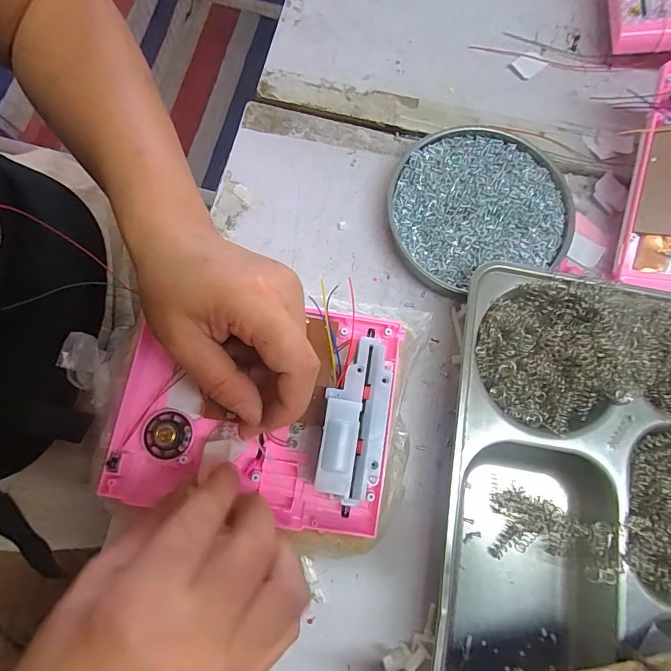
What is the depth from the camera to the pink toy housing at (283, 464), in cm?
25.2
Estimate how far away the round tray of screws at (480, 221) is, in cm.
32.3
